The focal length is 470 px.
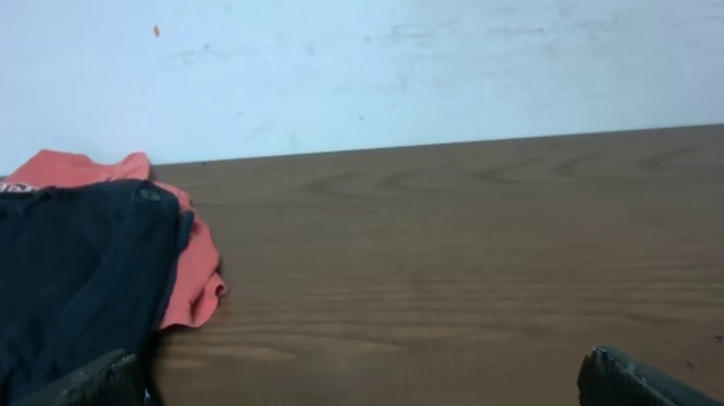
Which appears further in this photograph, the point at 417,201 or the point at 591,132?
the point at 591,132

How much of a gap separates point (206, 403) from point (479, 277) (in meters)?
0.23

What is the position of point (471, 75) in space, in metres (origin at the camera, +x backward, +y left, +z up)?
(-0.588, -0.138, 0.161)

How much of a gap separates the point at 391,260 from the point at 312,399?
152 millimetres

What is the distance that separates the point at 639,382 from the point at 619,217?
1.415ft

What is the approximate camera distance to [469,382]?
29.6 centimetres

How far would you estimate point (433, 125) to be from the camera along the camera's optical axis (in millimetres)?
617

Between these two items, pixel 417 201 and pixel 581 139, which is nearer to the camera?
pixel 417 201

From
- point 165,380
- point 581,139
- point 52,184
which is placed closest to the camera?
point 165,380

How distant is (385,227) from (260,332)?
0.549 ft

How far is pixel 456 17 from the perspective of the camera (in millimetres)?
554

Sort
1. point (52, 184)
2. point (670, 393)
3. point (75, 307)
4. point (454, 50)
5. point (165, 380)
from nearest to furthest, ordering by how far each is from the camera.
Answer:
point (670, 393) < point (75, 307) < point (165, 380) < point (52, 184) < point (454, 50)

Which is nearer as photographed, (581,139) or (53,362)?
(53,362)

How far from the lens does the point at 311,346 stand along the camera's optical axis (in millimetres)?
328

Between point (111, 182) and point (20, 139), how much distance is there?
27.9cm

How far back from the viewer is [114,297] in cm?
30.1

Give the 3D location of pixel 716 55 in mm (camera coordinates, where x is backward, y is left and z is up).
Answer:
(-597, -457, 191)

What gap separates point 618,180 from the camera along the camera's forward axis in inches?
20.38

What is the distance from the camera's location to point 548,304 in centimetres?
35.4

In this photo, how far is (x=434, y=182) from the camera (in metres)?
0.53

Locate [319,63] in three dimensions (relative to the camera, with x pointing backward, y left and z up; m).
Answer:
(-0.569, 0.051, 0.169)

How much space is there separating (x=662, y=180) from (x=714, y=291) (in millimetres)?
193

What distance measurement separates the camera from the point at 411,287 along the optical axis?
14.87 inches
